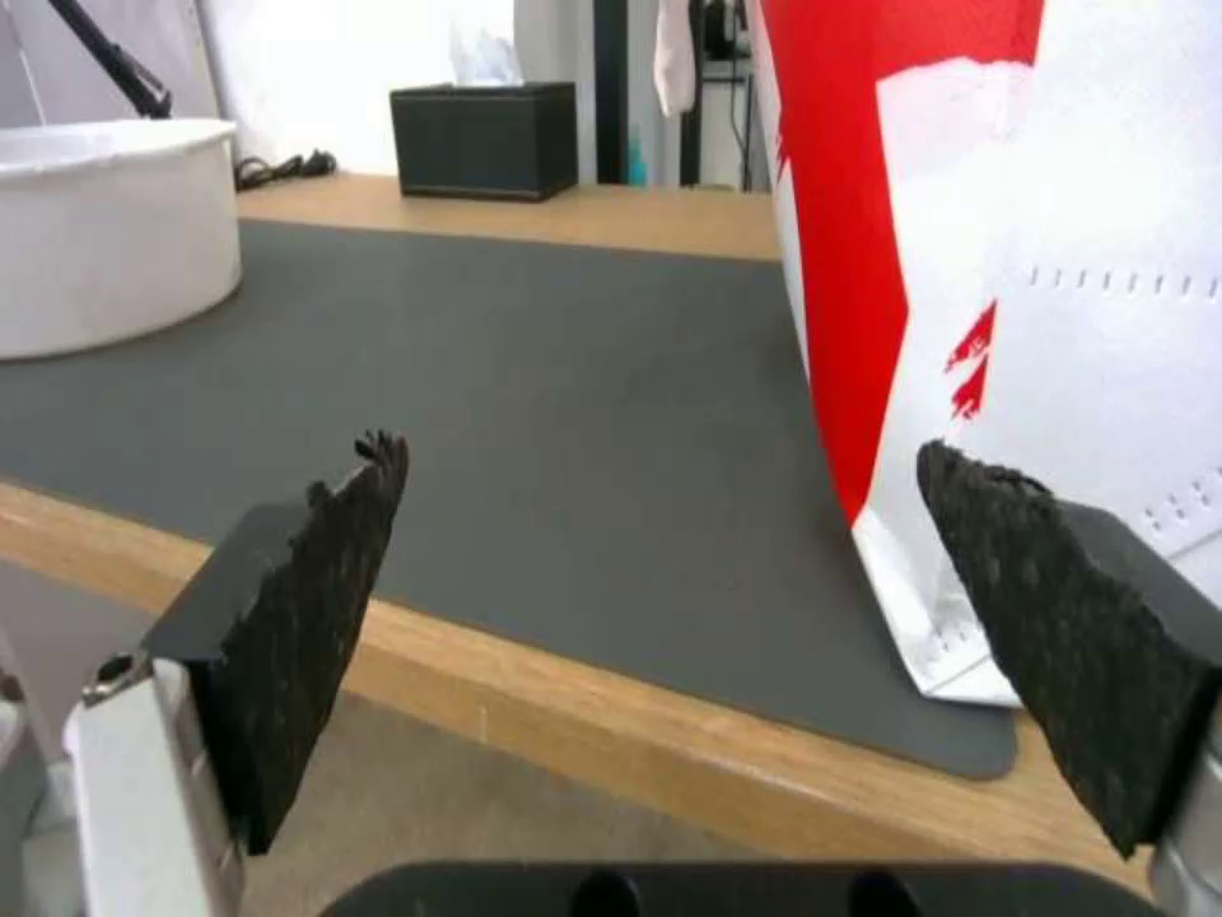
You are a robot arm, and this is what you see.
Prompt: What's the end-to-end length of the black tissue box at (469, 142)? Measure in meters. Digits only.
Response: 0.228

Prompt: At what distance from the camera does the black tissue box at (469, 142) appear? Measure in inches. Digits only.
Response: 29.4

